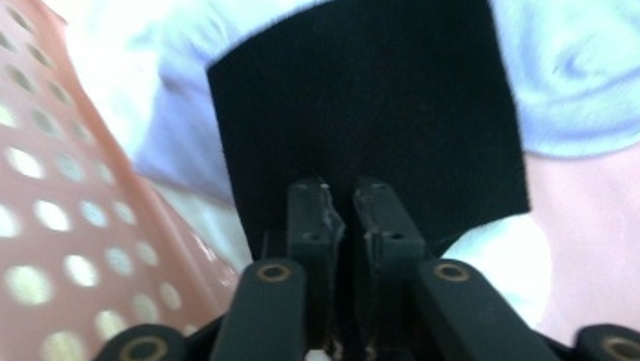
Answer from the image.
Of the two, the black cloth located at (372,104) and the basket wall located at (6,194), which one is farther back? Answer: black cloth
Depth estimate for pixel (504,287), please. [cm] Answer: 13.0
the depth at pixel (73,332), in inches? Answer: 3.1
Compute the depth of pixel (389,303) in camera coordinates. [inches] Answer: 3.0
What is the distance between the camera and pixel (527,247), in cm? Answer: 13.3
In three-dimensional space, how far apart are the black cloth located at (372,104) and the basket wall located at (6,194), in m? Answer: 0.095
